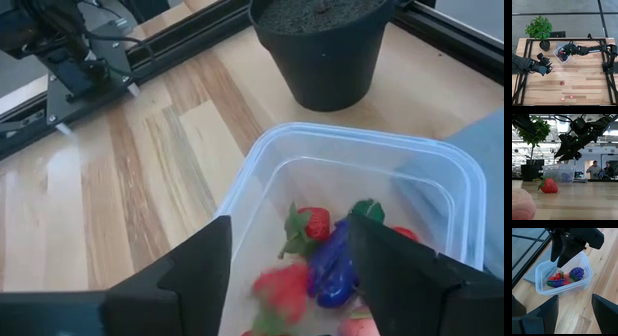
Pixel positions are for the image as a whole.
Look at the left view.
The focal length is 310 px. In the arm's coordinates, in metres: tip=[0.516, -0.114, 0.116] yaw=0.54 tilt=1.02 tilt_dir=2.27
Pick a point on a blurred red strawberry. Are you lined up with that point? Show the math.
Blurred red strawberry: pixel (281, 285)
Spot straight below the gripper: (320, 297)
Offset right in the picture ≈ -0.023 m
Offset up in the picture ≈ 0.009 m
Picture right, in the arm's axes = (cos(yaw), sin(yaw)) = (cos(0.54), sin(0.54)) = (0.858, 0.514)
Picture up, in the arm's axes = (-sin(yaw), cos(yaw)) = (-0.514, 0.858)
Move = offset right × picture right + offset up × picture up = -0.023 × (0.858, 0.514) + 0.009 × (-0.514, 0.858) = (-0.024, -0.004) m
Goal = tip + move = (0.516, -0.114) + (-0.024, -0.004) = (0.492, -0.118) m
Length of the move = √((-0.024)² + (-0.004)²) = 0.024 m
Lined up (within 0.02 m)? 0.024 ≥ 0.02, so no
